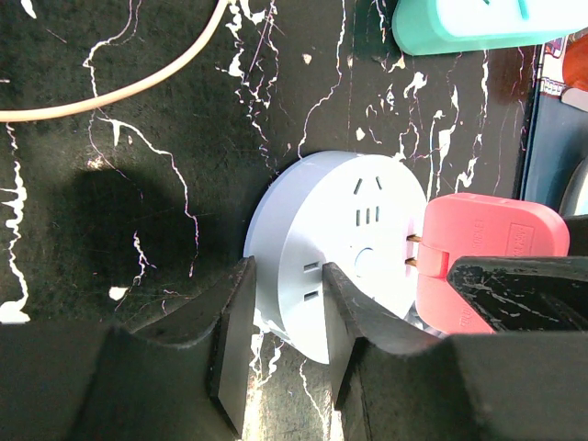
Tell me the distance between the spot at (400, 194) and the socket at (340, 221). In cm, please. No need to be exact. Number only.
4

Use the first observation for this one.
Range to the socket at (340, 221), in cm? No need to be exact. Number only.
15

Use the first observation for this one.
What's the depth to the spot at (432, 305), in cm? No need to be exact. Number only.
17

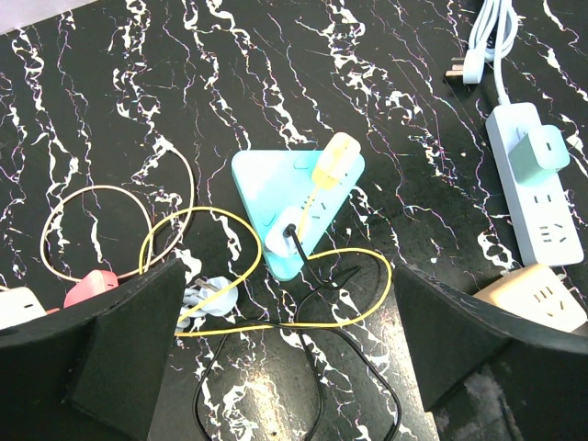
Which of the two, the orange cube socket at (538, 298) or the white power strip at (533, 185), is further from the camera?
white power strip

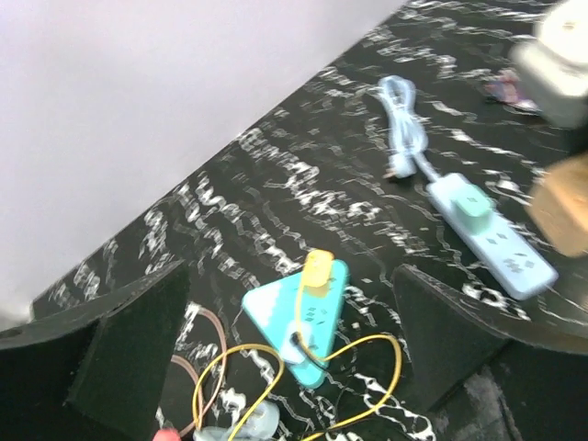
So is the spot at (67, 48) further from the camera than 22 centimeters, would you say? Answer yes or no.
Yes.

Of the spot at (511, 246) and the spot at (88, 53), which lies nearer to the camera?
spot at (511, 246)

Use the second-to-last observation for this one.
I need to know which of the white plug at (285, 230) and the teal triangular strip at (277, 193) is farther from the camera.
teal triangular strip

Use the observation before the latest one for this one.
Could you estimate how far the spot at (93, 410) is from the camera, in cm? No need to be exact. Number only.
8

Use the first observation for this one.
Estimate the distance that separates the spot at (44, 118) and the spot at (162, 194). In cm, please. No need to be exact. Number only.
4

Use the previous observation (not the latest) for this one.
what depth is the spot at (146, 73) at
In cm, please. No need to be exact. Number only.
46

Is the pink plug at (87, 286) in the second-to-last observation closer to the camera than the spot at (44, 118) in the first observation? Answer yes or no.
No.

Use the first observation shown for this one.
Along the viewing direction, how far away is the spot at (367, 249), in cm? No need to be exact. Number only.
16

